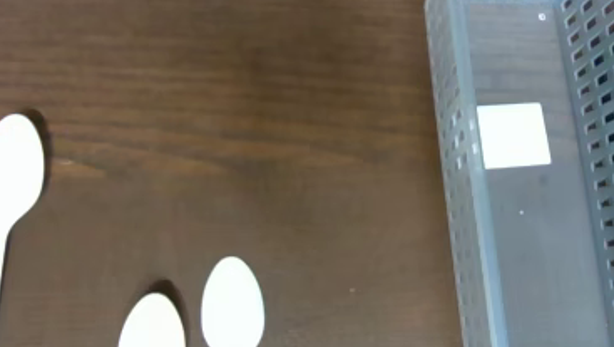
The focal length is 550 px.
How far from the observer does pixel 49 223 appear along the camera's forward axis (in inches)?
13.59

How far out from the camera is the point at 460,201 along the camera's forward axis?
0.325m

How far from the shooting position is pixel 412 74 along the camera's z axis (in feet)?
1.249

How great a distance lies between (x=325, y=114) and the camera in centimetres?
37.0

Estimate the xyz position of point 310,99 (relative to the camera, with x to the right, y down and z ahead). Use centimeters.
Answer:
(0.3, -4.9, 37.2)

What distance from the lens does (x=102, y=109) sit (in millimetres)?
363

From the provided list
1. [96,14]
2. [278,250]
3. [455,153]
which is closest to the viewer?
[455,153]

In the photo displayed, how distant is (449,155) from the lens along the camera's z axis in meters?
0.345

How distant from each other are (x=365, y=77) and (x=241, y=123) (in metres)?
0.090

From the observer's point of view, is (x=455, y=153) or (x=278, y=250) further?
(x=278, y=250)

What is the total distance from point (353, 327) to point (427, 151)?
0.128 meters

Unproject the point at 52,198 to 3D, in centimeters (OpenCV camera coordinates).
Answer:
(-15.4, 1.6, 34.9)

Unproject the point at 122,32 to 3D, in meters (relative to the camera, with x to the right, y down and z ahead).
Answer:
(-0.119, -0.092, 0.376)

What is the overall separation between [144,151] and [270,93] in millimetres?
89

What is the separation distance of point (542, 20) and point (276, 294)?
0.907ft

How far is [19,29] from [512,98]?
1.089 ft

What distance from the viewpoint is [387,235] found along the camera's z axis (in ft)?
1.159

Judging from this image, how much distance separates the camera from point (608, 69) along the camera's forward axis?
1.117 ft

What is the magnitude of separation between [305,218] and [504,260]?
0.447ft

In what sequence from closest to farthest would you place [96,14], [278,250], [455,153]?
[455,153]
[278,250]
[96,14]

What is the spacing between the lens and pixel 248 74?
37.4cm

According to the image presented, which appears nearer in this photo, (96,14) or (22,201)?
(22,201)

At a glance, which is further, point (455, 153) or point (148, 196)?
point (148, 196)
